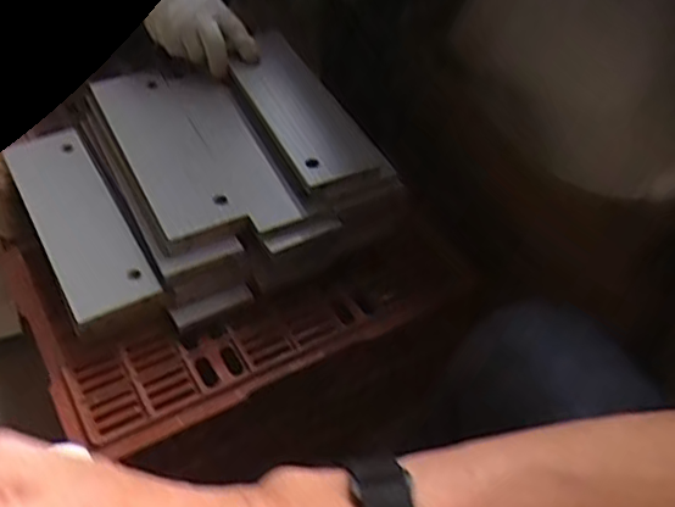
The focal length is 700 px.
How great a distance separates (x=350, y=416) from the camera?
0.77 m

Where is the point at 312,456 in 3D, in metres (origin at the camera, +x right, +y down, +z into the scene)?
(-0.028, 0.230, 0.794)

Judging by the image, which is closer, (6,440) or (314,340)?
(6,440)

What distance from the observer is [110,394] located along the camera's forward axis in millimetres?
652

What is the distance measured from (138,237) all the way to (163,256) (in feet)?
0.16

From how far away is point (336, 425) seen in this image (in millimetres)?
780

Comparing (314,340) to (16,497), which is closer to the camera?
(16,497)

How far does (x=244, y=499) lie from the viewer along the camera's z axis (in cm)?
29.1

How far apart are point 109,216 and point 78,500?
505mm

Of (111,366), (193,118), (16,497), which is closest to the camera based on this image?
(16,497)

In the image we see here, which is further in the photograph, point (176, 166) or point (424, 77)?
point (424, 77)

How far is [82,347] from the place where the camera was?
0.67 m

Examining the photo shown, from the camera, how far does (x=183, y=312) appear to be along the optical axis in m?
0.69

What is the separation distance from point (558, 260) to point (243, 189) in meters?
0.34

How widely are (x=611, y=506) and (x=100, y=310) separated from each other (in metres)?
0.48

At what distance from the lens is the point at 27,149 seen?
2.468 feet

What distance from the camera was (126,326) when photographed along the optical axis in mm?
677

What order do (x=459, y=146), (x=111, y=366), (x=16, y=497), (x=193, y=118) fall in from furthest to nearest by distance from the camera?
1. (x=459, y=146)
2. (x=193, y=118)
3. (x=111, y=366)
4. (x=16, y=497)

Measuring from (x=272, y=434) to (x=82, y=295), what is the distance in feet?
0.88

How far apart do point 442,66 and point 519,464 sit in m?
0.59

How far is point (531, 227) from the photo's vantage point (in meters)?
0.76

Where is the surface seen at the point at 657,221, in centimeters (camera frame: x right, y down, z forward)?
(26.9, -2.7, 58.8)

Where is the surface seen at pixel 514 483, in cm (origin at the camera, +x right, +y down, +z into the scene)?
(7.7, 9.9, 30.3)
